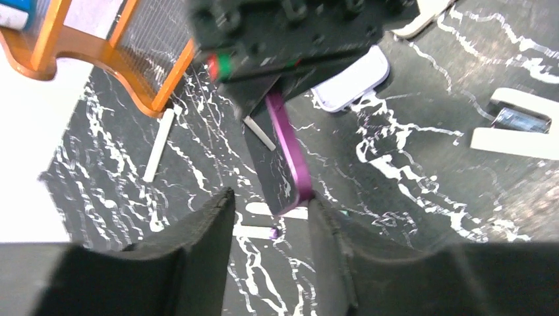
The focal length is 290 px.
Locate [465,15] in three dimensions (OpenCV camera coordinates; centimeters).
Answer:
(16.2, -12.4, 23.9)

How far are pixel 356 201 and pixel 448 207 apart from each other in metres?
0.080

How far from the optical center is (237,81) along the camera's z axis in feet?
0.306

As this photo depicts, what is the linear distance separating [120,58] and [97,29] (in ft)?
0.409

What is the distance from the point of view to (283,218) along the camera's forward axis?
0.332m

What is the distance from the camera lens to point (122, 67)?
448mm

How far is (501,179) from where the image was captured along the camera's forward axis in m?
0.227

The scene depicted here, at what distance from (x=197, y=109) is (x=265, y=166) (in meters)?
0.264

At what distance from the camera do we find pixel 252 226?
1.162 ft

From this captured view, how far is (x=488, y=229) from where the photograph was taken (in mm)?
232

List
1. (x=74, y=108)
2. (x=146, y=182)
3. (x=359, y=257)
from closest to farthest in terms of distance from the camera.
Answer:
1. (x=359, y=257)
2. (x=146, y=182)
3. (x=74, y=108)

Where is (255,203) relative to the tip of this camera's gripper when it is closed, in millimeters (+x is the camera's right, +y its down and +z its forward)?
(-21, 34, 198)

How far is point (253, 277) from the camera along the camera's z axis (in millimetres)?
355

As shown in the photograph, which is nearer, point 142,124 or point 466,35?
point 466,35

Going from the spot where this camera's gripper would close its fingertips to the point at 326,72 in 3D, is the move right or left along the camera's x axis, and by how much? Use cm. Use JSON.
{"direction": "right", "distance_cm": 2.3}

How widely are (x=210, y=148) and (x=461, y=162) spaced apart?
0.290m

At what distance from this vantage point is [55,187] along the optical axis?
2.106 ft

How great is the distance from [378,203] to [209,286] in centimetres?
22.1

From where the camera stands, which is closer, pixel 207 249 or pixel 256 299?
pixel 207 249

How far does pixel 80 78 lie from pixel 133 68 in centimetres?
19.2

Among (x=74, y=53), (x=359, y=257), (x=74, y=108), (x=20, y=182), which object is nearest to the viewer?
(x=359, y=257)

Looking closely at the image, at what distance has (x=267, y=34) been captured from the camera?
0.274 ft

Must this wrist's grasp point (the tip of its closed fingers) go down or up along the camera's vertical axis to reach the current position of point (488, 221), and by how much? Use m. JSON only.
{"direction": "down", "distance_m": 0.032}

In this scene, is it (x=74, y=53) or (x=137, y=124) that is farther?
(x=137, y=124)

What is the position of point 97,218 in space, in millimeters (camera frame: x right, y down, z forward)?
(-342, 111, 547)

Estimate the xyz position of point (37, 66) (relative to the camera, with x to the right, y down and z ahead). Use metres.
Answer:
(-0.263, -0.105, 0.312)

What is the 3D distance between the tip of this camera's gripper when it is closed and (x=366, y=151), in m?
0.165
